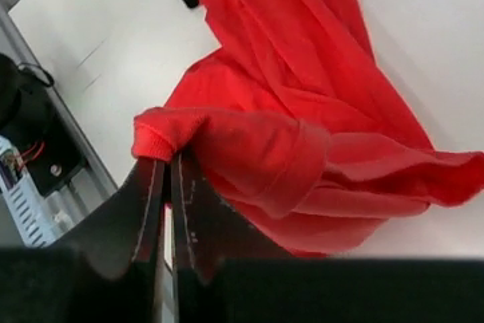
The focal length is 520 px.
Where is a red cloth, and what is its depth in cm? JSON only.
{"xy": [292, 165], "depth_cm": 16.4}
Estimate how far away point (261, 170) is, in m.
0.160
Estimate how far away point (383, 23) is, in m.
0.517
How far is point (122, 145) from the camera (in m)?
0.606
